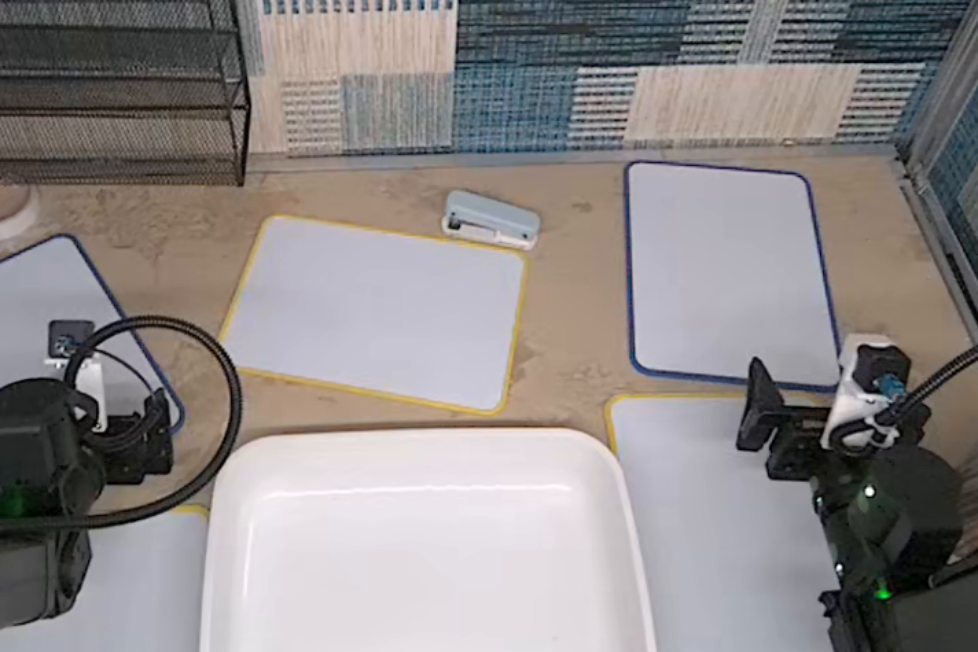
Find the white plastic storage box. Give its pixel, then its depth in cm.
(434, 581), 89.9 cm
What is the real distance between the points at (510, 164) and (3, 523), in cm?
73.7
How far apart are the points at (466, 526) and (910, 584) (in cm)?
35.8
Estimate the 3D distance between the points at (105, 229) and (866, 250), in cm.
84.4
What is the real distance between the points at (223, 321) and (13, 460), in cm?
37.1
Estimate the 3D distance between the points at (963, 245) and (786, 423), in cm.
53.2
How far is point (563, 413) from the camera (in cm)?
102.3
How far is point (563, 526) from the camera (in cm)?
93.4
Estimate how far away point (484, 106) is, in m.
1.221
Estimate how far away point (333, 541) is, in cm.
93.3
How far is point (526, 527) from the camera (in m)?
0.932
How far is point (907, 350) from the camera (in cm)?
76.8
